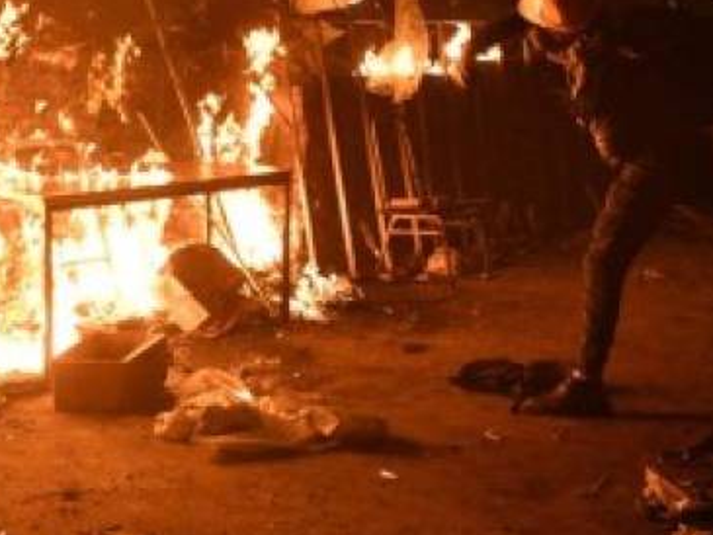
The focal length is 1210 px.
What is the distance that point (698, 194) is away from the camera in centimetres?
694

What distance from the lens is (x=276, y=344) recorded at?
8941 mm

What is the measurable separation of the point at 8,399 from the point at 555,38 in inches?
154

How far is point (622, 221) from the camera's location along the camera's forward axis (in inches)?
272

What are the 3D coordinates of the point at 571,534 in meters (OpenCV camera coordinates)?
(0.97, 1.19, 5.44)

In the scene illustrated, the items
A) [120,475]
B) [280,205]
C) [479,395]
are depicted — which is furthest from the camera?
[280,205]

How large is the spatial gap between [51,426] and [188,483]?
1.29 meters

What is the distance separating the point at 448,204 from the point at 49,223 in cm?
426

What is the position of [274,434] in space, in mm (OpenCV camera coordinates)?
(-423, 888, 6694)

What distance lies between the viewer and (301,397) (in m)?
7.66

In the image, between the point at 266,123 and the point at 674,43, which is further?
the point at 266,123

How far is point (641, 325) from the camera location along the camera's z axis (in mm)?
9231

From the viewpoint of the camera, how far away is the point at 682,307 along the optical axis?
9773 millimetres

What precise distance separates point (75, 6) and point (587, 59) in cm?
896

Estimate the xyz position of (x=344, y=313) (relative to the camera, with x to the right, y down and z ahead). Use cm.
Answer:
(-8, 36, 985)

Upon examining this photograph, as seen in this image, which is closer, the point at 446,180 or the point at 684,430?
the point at 684,430

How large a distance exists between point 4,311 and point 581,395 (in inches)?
173

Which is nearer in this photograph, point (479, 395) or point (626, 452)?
point (626, 452)

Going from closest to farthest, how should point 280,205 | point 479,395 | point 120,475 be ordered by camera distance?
point 120,475 → point 479,395 → point 280,205

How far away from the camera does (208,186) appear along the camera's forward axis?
28.1ft

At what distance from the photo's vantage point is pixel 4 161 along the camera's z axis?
31.9ft

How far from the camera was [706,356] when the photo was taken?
8.31 metres

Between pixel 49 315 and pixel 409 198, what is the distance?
15.0 feet
